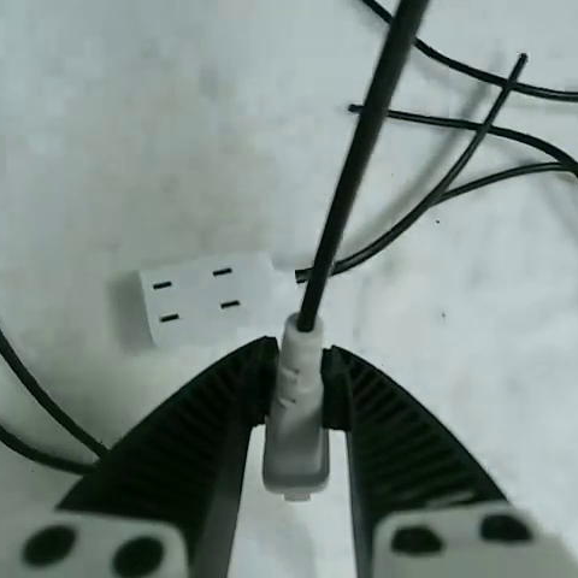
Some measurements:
[request] how long is the plug at column 200, row 300 actually, not in the image
Tell me briefly.
[reply] 0.060 meters end to end.
[request] Tell me how wide the plug at column 200, row 300 is. Answer in a sentence.
[reply] I'd estimate 0.032 meters.
